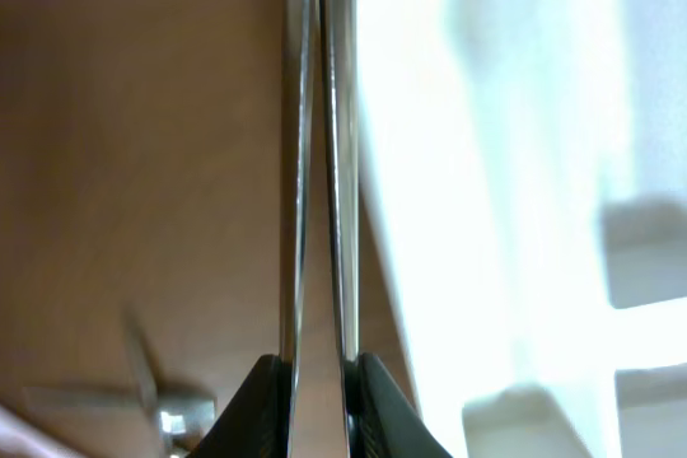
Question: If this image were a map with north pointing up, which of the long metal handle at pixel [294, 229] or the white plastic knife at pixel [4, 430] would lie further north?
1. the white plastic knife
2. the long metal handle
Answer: 2

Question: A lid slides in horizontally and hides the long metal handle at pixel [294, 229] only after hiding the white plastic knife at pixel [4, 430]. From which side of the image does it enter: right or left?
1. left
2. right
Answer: 1

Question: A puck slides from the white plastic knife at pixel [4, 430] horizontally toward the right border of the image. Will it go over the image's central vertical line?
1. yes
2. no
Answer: 1

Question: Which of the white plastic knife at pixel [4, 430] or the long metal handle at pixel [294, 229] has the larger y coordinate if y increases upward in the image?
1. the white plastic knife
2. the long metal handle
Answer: 2

